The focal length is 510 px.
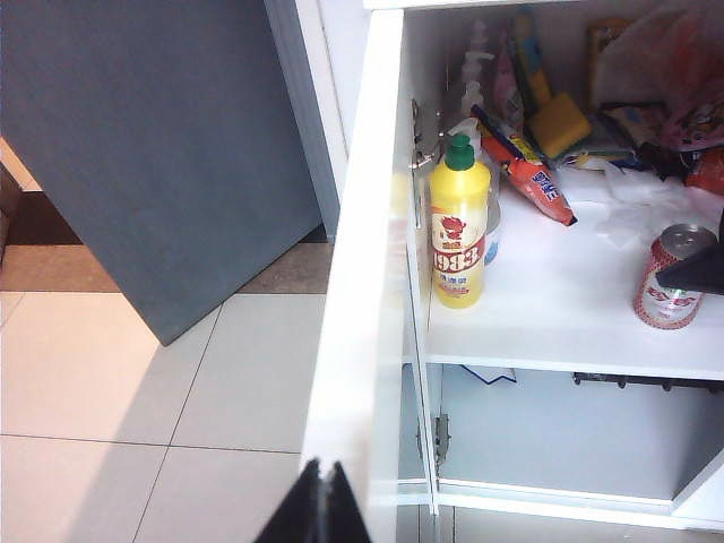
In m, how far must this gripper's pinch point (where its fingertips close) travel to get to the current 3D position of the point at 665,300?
0.604

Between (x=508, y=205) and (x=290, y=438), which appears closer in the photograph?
(x=508, y=205)

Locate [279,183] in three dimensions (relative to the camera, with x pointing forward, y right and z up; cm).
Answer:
(141.0, -25.2, 24.6)

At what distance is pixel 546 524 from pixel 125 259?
3.441 feet

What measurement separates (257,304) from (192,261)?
222 mm

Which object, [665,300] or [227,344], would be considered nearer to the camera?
[665,300]

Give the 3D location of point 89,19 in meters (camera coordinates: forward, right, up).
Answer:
(0.891, -0.488, 0.439)

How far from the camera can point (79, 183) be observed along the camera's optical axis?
1030mm

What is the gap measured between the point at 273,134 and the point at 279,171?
0.113 metres

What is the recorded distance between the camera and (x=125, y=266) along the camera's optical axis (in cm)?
120.4

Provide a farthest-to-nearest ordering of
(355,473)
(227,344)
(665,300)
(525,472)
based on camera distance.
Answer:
(227,344) → (525,472) → (665,300) → (355,473)

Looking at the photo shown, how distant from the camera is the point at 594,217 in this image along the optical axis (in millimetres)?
742

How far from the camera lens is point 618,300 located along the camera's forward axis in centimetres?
65.1

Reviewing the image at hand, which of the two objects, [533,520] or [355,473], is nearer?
[355,473]

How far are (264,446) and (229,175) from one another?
25.70 inches

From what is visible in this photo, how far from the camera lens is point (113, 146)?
1038 mm

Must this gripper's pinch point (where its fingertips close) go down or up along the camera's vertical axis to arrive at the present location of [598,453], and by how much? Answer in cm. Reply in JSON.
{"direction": "down", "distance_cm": 28.6}

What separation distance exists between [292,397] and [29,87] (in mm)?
812

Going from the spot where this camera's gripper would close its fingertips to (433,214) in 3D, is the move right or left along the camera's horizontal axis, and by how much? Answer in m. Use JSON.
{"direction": "right", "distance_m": 0.078}

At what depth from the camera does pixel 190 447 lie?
3.895 ft

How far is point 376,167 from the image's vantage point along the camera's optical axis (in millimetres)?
200

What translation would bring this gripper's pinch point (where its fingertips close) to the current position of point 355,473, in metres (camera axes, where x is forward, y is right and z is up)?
(0.012, 0.006, -0.004)

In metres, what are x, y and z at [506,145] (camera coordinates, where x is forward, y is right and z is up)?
(0.675, 0.177, 0.168)

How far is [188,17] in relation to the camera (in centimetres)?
100.6

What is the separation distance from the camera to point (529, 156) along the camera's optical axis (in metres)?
0.675

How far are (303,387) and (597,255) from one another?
782 mm

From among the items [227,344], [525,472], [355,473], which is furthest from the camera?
[227,344]
